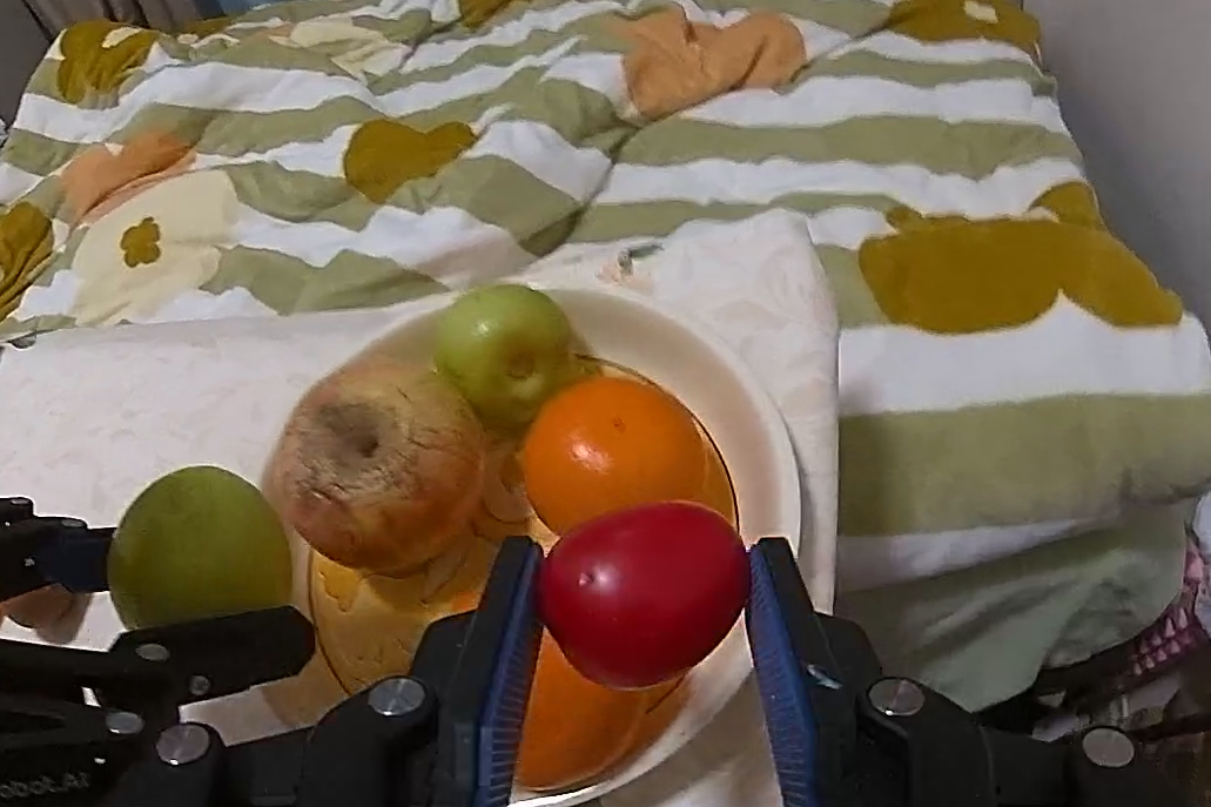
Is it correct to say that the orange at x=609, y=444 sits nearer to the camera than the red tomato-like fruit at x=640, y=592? no
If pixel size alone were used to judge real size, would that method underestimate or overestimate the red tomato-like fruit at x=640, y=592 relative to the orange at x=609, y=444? overestimate
